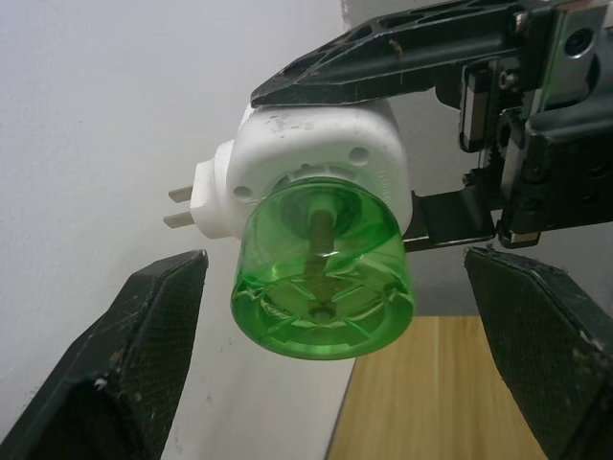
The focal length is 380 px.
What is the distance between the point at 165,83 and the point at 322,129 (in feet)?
0.559

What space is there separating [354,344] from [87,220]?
0.142m

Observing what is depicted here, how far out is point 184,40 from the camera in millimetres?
248

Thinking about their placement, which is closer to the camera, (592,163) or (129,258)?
(592,163)

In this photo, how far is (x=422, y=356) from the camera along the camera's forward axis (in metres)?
0.474

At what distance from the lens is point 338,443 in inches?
15.28

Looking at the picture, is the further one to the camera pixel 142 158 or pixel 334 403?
pixel 334 403

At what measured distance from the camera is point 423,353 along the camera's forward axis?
1.572ft

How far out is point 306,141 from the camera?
0.097 meters

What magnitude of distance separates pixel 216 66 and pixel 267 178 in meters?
0.211

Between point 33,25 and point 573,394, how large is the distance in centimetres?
21.9

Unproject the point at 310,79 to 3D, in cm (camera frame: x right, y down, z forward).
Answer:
(0.1, -3.8, 9.8)

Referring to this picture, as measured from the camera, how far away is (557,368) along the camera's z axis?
2.60 inches

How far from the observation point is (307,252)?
8.6 centimetres

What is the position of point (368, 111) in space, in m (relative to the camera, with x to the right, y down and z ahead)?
(0.016, -0.030, 0.099)

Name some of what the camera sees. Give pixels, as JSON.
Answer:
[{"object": "clear green liquid bottle", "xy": [320, 278]}]

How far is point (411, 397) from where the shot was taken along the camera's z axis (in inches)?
16.59

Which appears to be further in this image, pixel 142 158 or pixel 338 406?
pixel 338 406
